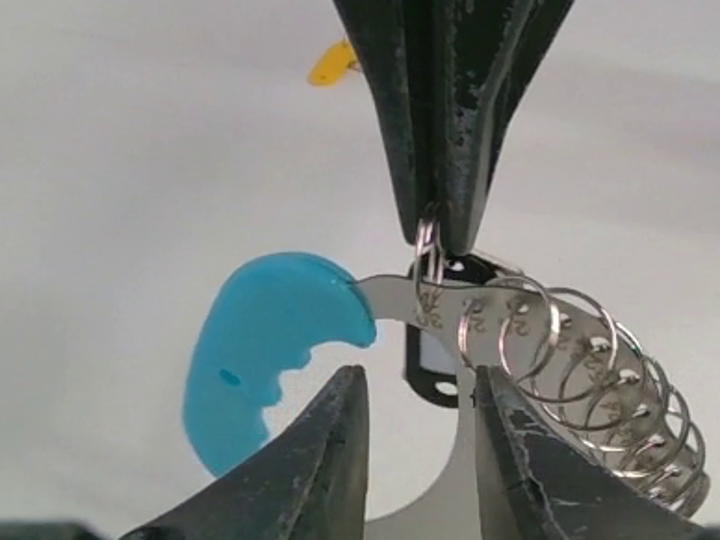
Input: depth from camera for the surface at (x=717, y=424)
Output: About 32.3 centimeters from the camera.
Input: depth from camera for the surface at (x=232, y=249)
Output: About 44.1 centimeters from the camera.
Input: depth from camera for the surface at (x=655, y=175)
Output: About 44.0 centimeters from the camera.
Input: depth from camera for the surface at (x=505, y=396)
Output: About 12.4 centimeters from the camera.
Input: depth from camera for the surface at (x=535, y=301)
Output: About 16.1 centimeters from the camera.
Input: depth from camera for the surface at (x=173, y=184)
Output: About 49.1 centimeters from the camera.
